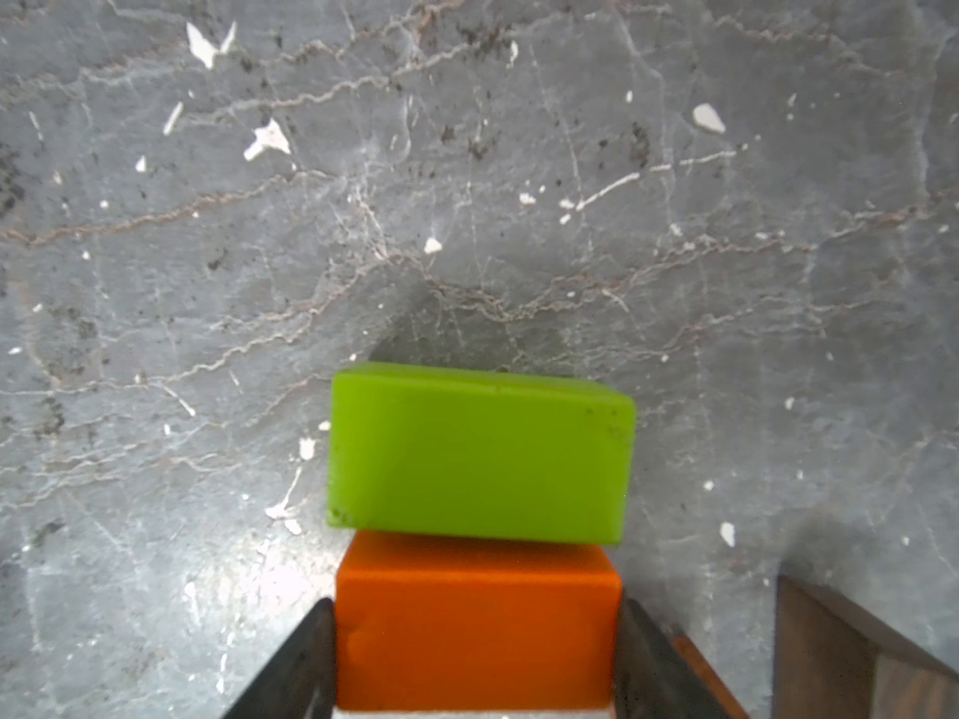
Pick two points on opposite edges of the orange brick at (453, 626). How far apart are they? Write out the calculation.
Actual span ≈ 5.7 cm
Opposite edges: (335, 620), (615, 635)
Apparent span = √((615 − 335)² + (635 − 620)²) = 280 px
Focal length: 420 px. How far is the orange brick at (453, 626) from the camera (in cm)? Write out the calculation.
Distance from the camera = focal length × actual span / apparent span = 420 × 5.7 / 280 = 8.6 cm
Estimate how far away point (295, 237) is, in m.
0.11
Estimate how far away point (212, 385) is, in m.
0.11
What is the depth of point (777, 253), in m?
0.11
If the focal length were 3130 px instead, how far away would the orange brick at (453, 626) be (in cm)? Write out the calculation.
Distance from the camera = focal length × actual span / apparent span = 3130 × 5.7 / 280 = 63.7 cm
